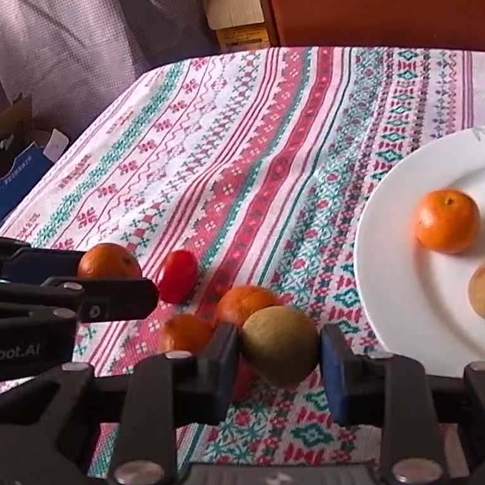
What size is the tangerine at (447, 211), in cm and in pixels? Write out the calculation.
Physical size ≈ 3.1 cm
Opposite edges: (447, 189), (447, 253)
Size in the image = 253 - 189 = 64 px
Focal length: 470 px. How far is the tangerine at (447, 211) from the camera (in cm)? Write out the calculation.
Depth = focal length · physical size / size in the image = 470 · 3.1 / 64 = 22.8 cm
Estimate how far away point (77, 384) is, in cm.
8.0
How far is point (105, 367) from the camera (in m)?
0.220
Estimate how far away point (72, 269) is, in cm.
21.2
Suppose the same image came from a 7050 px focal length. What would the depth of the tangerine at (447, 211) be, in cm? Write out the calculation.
Depth = focal length · physical size / size in the image = 7050 · 3.1 / 64 = 341.5 cm
